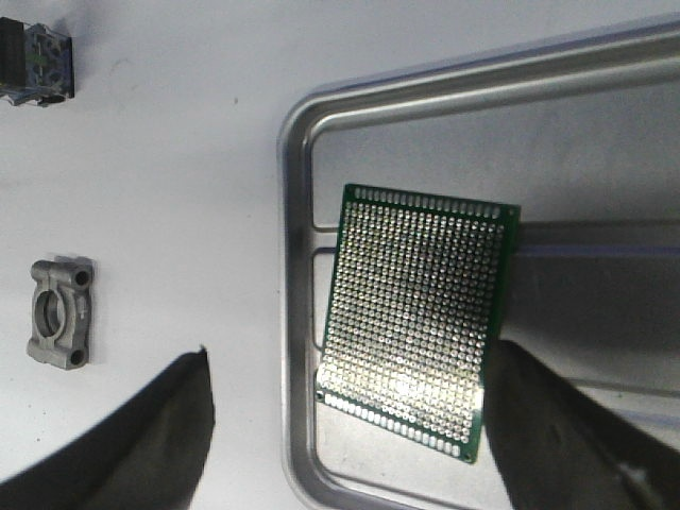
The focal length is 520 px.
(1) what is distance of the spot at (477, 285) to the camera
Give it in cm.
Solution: About 16.0 centimetres from the camera.
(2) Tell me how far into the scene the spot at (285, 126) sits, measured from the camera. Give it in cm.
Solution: The depth is 19.0 centimetres.
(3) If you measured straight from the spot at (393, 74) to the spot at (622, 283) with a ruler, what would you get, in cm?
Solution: Estimated: 9.5 centimetres.
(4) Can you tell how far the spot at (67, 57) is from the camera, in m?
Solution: About 0.275 metres from the camera.
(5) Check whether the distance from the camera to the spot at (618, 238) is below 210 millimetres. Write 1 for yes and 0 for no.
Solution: 1
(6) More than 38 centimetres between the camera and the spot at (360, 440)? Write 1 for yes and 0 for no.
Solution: 0
